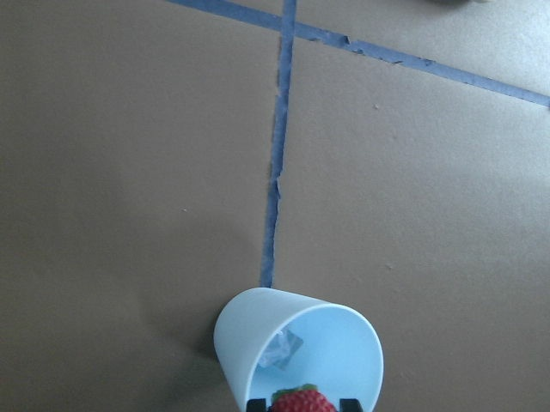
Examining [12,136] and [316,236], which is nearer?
[12,136]

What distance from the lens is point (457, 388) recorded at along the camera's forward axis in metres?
0.358

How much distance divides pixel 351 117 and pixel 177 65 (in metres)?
0.127

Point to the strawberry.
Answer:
(302, 402)

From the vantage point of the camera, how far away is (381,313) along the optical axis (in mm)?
315

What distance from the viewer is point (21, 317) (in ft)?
0.680

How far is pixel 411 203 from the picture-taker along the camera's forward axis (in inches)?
12.68

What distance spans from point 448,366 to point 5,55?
39.0 cm

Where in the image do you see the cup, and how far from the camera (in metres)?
(258, 336), 0.192 metres

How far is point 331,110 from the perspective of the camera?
284 millimetres

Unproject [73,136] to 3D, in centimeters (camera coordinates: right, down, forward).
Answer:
(-10.8, -3.9, 21.4)

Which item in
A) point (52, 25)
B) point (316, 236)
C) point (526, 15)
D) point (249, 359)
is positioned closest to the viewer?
point (249, 359)

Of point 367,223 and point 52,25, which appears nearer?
point 52,25

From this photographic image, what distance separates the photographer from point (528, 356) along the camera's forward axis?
1.321ft

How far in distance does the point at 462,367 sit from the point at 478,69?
0.874 ft

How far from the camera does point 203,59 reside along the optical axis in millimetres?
242

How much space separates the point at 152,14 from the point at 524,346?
440 mm

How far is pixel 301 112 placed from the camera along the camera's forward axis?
0.274m

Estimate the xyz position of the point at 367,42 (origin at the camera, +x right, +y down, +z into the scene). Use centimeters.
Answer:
(6.8, -12.2, 29.5)
